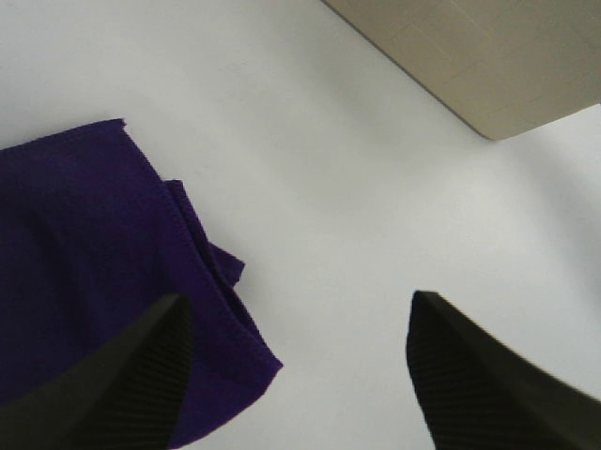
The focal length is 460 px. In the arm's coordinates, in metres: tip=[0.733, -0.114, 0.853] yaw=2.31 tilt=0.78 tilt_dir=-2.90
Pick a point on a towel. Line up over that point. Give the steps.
Towel: pixel (85, 272)
Going straight down, the gripper lands at: (187, 336)
Offset right in the picture ≈ -0.048 m
Offset up in the picture ≈ 0.026 m
Picture right, in the arm's axes = (cos(yaw), sin(yaw)) = (cos(2.31), sin(2.31)) = (-0.674, 0.739)
Picture up, in the arm's axes = (-sin(yaw), cos(yaw)) = (-0.739, -0.674)
Move = offset right × picture right + offset up × picture up = -0.048 × (-0.674, 0.739) + 0.026 × (-0.739, -0.674) = (0.013, -0.053) m
Target = tip + move = (0.733, -0.114) + (0.013, -0.053) = (0.746, -0.167) m
Distance to move = √(0.013² + (-0.053)²) = 0.055 m
Lined up to begin with (within 0.02 m)? 0.055 ≥ 0.02, so no
